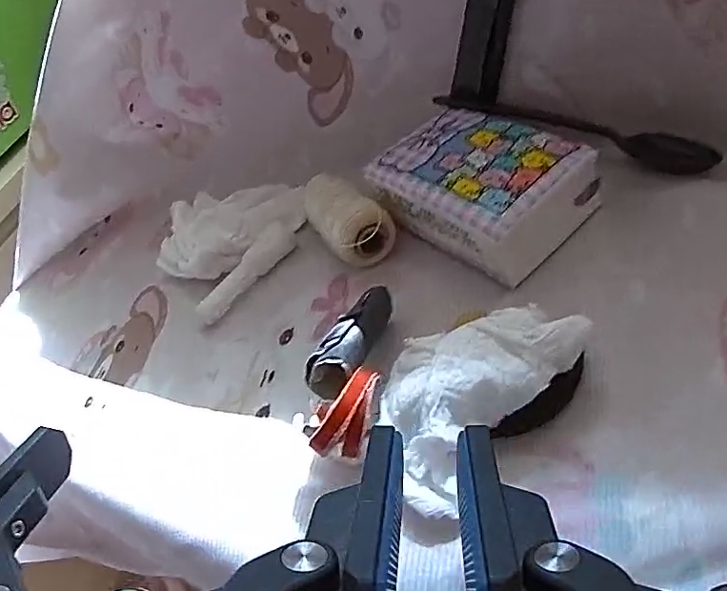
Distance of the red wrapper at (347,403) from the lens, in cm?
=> 15.0 centimetres
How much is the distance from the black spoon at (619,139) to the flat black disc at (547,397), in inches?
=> 4.5 inches
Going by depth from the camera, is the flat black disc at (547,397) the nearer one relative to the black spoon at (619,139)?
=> Yes
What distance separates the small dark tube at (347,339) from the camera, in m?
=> 0.161 metres
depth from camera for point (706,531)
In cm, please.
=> 11.2 centimetres
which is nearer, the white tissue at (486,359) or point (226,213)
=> The white tissue at (486,359)
